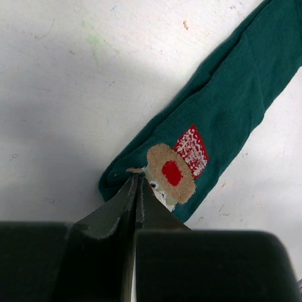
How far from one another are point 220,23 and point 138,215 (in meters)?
0.152

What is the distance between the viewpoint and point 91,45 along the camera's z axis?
12.2 centimetres

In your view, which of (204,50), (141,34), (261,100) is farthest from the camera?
(261,100)

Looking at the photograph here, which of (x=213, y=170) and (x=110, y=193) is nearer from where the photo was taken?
(x=110, y=193)

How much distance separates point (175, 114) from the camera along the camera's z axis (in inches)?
6.30

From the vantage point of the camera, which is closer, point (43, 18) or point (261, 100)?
point (43, 18)

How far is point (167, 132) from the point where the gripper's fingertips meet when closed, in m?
0.037

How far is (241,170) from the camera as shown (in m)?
0.255

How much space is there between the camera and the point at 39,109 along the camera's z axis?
0.379ft

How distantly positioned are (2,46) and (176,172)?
4.78 inches

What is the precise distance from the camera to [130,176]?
0.503 feet

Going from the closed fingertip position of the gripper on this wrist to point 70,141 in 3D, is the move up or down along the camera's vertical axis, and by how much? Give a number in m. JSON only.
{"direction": "up", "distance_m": 0.023}

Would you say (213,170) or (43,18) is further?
(213,170)

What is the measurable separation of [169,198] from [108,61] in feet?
0.322

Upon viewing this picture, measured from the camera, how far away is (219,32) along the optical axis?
6.93 inches

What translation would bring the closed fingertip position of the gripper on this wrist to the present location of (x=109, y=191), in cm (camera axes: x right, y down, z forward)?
(-1.7, 0.6, 0.3)

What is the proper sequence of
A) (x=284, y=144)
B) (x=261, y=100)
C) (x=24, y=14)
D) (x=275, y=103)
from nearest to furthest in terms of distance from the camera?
1. (x=24, y=14)
2. (x=261, y=100)
3. (x=275, y=103)
4. (x=284, y=144)

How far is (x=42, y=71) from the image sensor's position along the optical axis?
0.366 feet

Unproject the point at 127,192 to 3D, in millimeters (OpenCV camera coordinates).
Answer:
(-10, 19, 111)

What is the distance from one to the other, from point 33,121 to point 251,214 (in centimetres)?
27.5

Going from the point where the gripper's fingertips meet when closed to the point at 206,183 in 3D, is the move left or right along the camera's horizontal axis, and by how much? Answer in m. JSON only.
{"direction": "right", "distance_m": 0.052}

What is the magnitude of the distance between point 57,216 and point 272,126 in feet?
0.773

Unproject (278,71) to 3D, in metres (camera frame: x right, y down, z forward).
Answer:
(0.119, -0.074, 0.229)

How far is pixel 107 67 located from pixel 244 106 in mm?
125

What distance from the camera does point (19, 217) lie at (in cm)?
12.4

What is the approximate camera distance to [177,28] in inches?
5.98

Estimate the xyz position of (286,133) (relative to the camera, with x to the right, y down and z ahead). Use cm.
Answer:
(16.2, -2.1, 29.6)
